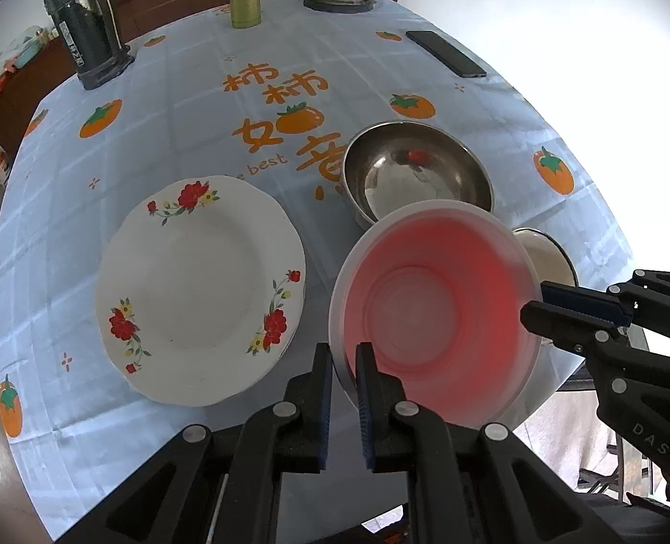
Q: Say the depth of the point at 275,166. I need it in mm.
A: 278mm.
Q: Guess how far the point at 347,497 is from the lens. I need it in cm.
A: Roughly 18.3cm from the viewpoint.
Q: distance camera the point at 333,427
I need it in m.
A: I'd say 0.204m.
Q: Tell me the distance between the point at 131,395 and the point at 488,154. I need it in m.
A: About 0.464m apart.
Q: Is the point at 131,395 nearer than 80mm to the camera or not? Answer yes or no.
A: No.
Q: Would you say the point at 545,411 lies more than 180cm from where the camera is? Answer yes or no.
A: No.
